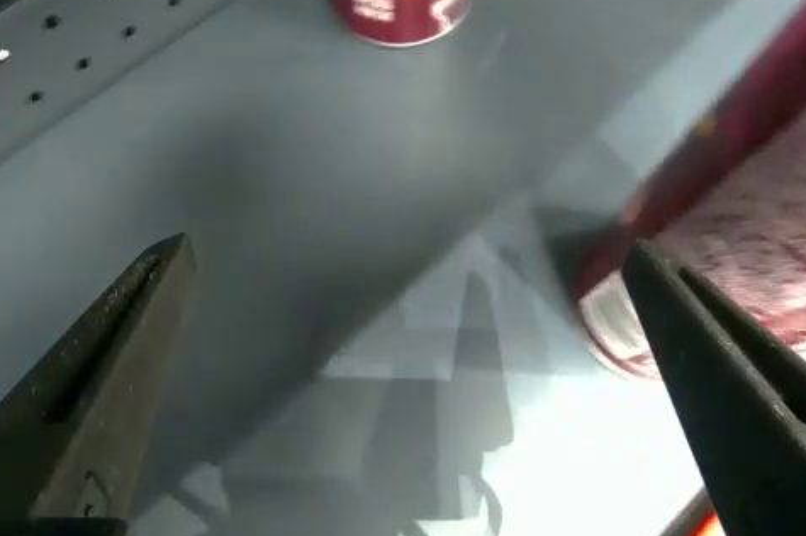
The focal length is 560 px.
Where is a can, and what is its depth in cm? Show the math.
Position in the image: (401, 9)
Opposite edges: (336, 11), (467, 11)
Apparent span = 467 − 336 = 131 px
Physical span ≈ 5.9 cm
Distance from the camera = focal length × physical span ÷ apparent span = 560 × 5.9 ÷ 131 = 25.2 cm
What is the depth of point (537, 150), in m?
0.232
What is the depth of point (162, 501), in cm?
19.2
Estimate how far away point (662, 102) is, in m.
0.240
